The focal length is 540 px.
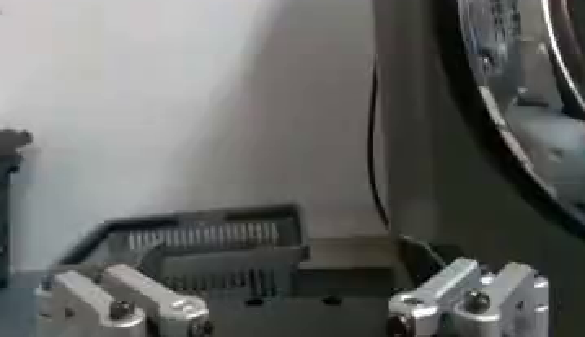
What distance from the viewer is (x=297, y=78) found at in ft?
4.321

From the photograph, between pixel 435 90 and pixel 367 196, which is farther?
pixel 367 196

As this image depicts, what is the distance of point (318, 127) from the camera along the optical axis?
1.336 metres

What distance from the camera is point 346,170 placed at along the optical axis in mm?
1348

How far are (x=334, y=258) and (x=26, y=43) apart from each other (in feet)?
3.331

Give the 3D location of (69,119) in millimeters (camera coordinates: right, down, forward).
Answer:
(-622, -136, 1455)

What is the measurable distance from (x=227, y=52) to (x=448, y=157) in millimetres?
905

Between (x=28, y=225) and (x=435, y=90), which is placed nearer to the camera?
(x=435, y=90)

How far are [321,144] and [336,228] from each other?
0.220 m

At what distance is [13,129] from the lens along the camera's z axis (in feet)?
4.891

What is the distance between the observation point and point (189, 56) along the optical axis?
4.438ft

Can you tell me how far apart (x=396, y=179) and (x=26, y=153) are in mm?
1276

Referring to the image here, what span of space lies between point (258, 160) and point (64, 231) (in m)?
0.626

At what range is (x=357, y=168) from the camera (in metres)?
1.342

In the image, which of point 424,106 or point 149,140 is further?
point 149,140

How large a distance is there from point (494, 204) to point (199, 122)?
972mm

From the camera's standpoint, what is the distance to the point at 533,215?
53.1 centimetres

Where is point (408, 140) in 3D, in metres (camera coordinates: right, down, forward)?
(0.117, -0.029, 0.554)

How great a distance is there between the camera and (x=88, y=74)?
141.5cm

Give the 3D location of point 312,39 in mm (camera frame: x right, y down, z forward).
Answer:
(46, -312, 1288)

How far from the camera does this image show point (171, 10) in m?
1.336
